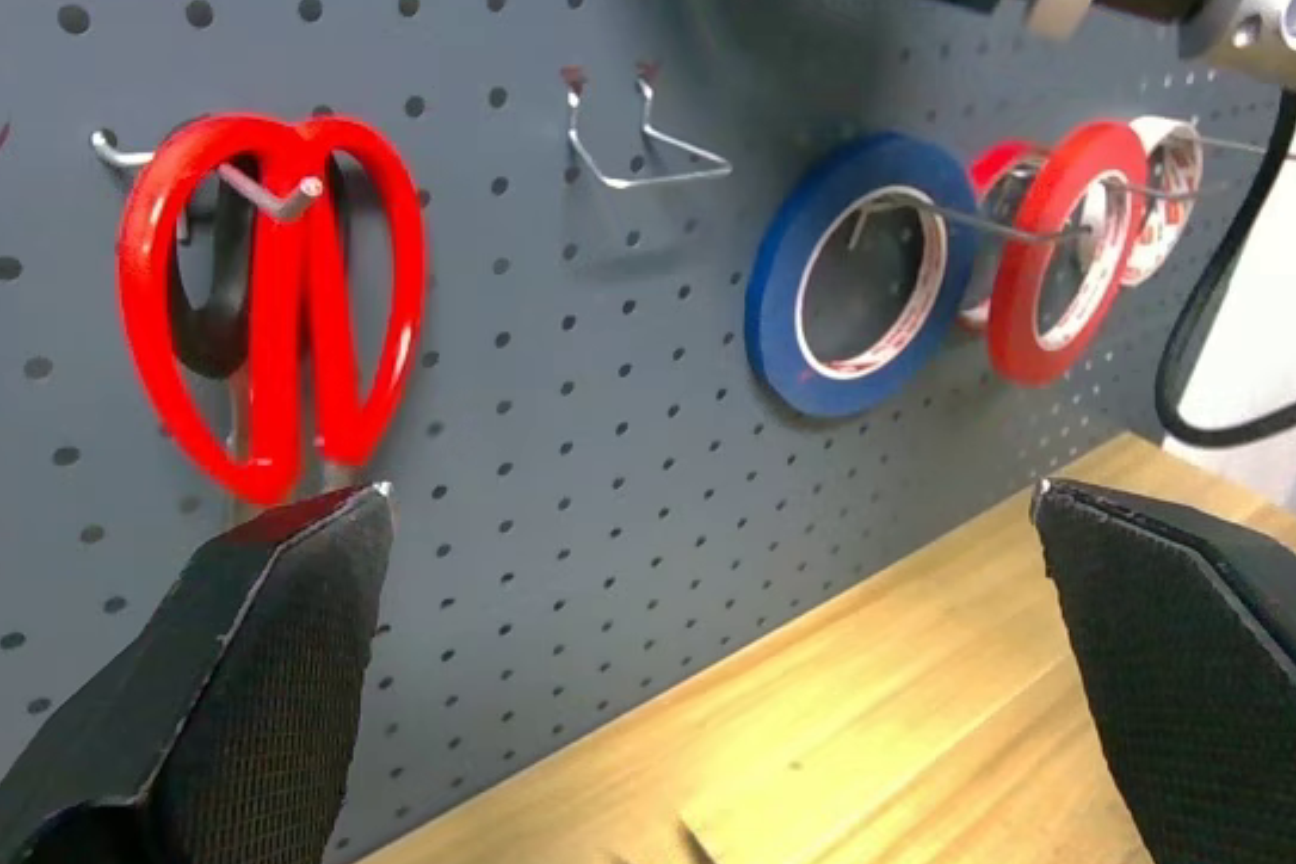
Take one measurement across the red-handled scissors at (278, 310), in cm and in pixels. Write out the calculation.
True span ≈ 7.1 cm
Opposite edges: (122, 310), (421, 310)
Span in pixels = 421 - 122 = 299 px
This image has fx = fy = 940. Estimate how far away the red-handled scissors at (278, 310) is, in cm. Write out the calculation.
Distance from the camera = focal length × true span / span in pixels = 940 × 7.1 / 299 = 22.3 cm
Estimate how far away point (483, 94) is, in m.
0.25
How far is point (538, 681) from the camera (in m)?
0.39
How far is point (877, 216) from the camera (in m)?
0.36
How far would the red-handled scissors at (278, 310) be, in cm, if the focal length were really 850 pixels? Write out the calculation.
Distance from the camera = focal length × true span / span in pixels = 850 × 7.1 / 299 = 20.2 cm
